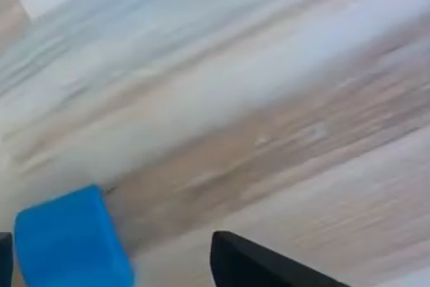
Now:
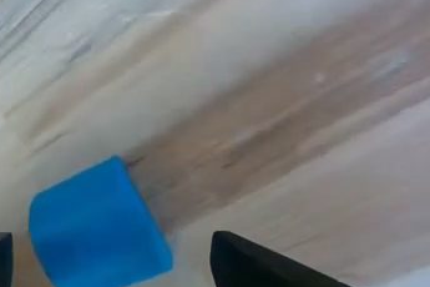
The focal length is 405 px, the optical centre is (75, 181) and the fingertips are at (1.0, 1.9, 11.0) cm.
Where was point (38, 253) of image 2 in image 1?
[20, 264]
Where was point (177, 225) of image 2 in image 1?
[141, 249]
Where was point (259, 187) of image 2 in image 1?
[210, 223]
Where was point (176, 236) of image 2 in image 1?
[139, 259]
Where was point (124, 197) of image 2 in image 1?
[98, 221]
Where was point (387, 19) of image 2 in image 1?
[315, 100]
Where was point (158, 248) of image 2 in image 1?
[124, 268]
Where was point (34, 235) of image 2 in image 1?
[17, 246]
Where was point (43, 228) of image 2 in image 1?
[25, 242]
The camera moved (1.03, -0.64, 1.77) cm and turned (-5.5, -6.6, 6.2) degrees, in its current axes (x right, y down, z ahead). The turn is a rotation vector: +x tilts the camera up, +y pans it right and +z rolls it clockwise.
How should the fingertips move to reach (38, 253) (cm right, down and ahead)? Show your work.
Same point in image 1: (20, 264)
Lens distortion: small
Without the rotation = (20, 264) rotated by (5.5, 6.6, -6.2) degrees = (74, 227)
Disparity in x = 74 − 38 = 36 px
Pixels from centre = 74 − 75 = -1 px
Depth = (focal length × move right − pixels from centre × move ahead) / disparity = (405 × 1.03 − (-1) × 1.77) / 36 = (417.15 − (-1.77)) / 36 = 418.92 / 36 = 11.6 cm
Right of the camera = (x − centre x) × depth / focal length = (38 − 75) × 11.6 / 405 = -1.1 cm
Down from the camera = (y − centre y) × depth / focal length = (253 − 181) × 11.6 / 405 = 2.1 cm
From the fingertips = (right, down, depth) − fingertips = (-1.1, 2.1, 11.6) − (1.0, 1.9, 11.0) = (-2.1, 0.2, 0.6) cm
Between the fingers? maybe
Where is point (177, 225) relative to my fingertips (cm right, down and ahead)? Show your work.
Same point in image 1: (141, 249)
Lens distortion: small
Without the rotation = (141, 249) rotated by (5.5, 6.6, -6.2) degrees = (194, 201)
Disparity in y = 201 − 225 = -24 px
Pixels from centre = 201 − 181 = 20 px
Depth = (focal length × move down − pixels from centre × move ahead) / disparity = (405 × (-0.64) − 20 × 1.77) / (-24) = (-259.2 − 35.4) / (-24) = -294.6 / (-24) = 12.3 cm
Right of the camera = (x − centre x) × depth / focal length = (177 − 75) × 12.3 / 405 = 3.1 cm
Down from the camera = (y − centre y) × depth / focal length = (225 − 181) × 12.3 / 405 = 1.3 cm
From the fingertips = (right, down, depth) − fingertips = (3.1, 1.3, 12.3) − (1.0, 1.9, 11.0) = (2.1, -0.6, 1.3) cm
Between the fingers? maybe
